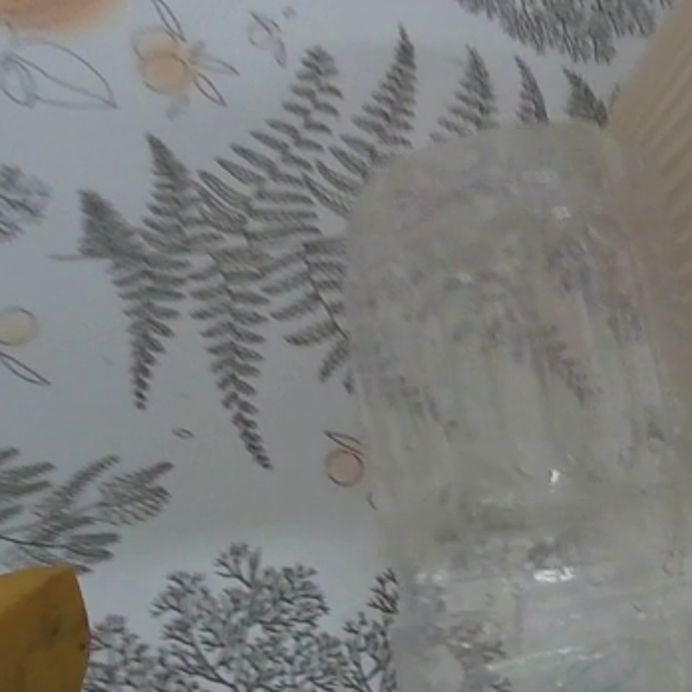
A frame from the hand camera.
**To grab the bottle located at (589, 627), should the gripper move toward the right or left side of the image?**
right

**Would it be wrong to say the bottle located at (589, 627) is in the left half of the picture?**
yes

